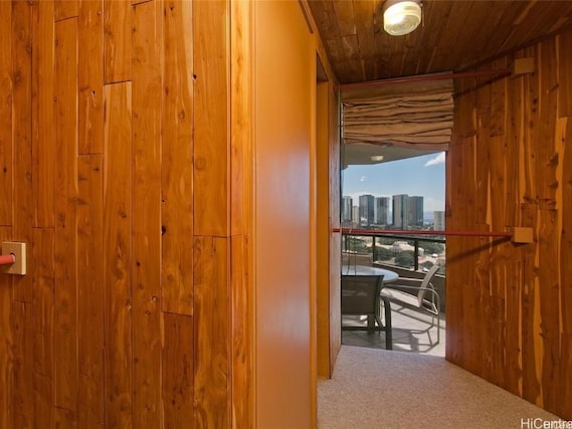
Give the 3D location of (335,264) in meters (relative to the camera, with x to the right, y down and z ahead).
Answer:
(0.41, 0.42, 2.49)

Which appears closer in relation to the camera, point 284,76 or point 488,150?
point 284,76

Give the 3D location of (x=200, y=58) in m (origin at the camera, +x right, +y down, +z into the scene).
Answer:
(-0.24, -0.44, 0.83)

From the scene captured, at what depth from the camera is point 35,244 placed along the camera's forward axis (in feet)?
3.35

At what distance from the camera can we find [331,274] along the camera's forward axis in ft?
7.59

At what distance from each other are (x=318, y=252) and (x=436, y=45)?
1709mm

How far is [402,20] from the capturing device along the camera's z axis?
162 cm

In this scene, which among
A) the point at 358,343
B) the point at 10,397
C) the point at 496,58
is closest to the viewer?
the point at 10,397

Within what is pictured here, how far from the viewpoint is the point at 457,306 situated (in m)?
2.47

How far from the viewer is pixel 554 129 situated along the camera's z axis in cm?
193

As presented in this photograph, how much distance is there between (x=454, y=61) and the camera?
2.35m

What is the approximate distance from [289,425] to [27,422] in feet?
3.23

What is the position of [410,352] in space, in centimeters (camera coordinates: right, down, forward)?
(119, 131, 284)

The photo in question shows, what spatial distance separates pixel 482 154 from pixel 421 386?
5.95 feet

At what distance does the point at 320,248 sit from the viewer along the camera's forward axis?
2.23 metres

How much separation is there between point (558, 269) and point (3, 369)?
2.92 meters

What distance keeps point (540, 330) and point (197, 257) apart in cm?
235

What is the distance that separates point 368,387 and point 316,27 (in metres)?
2.50

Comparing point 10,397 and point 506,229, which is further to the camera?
point 506,229

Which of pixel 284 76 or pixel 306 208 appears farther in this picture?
pixel 306 208

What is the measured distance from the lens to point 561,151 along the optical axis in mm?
1908

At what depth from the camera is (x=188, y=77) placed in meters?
0.84

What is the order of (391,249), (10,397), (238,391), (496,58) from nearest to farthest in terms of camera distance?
1. (238,391)
2. (10,397)
3. (496,58)
4. (391,249)
